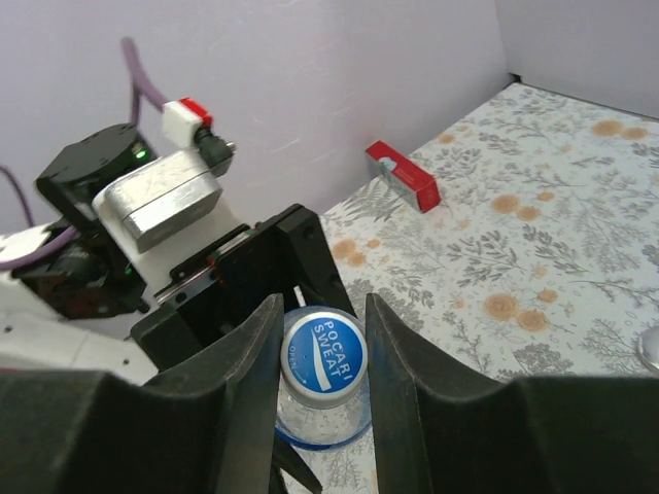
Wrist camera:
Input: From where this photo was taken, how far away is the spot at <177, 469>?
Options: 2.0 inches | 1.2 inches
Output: 1.2 inches
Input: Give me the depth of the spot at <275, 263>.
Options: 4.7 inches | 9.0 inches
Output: 9.0 inches
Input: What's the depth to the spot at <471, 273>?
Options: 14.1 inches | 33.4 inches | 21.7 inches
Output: 21.7 inches
